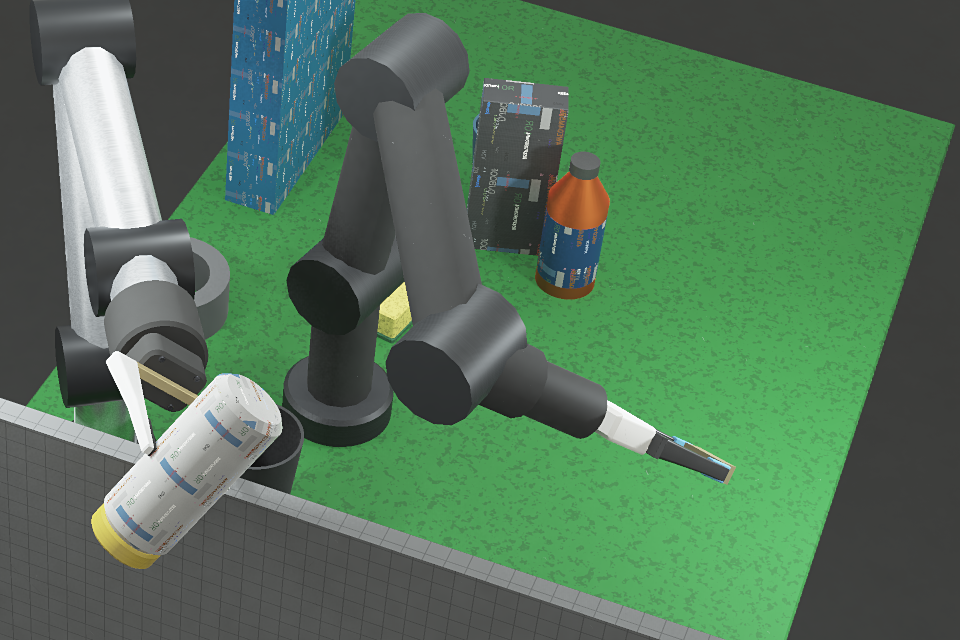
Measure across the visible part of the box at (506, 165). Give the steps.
Physical span ≈ 8.6 cm
Opposite edges: (473, 161), (557, 172)
Apparent span = √((557 - 473)² + (172 - 161)²) = 85 px
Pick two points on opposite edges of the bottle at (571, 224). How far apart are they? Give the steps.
Physical span ≈ 6.2 cm
Opposite edges: (544, 220), (604, 230)
Apparent span = √((604 - 544)² + (230 - 220)²) = 61 px
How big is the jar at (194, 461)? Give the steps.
Physical span ≈ 16.2 cm
Opposite edges: (108, 552), (262, 390)
Apparent span = √((262 - 108)² + (552 - 390)²) = 224 px
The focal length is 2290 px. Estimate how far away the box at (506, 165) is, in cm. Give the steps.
Distance from the camera = focal length · physical span / apparent span = 2290 · 8.6 / 85 = 231.7 cm
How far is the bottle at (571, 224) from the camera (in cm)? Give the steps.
Distance from the camera = focal length · physical span / apparent span = 2290 · 6.2 / 61 = 232.8 cm
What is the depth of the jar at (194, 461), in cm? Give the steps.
Distance from the camera = focal length · physical span / apparent span = 2290 · 16.2 / 224 = 165.6 cm
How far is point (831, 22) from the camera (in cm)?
424.3
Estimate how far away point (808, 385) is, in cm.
230.2
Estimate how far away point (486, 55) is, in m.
2.679
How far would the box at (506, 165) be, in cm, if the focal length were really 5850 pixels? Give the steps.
Distance from the camera = focal length · physical span / apparent span = 5850 · 8.6 / 85 = 591.9 cm
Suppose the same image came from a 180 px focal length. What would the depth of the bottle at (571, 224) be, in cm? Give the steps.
Distance from the camera = focal length · physical span / apparent span = 180 · 6.2 / 61 = 18.3 cm
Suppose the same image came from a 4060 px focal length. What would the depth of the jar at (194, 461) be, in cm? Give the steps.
Distance from the camera = focal length · physical span / apparent span = 4060 · 16.2 / 224 = 293.6 cm
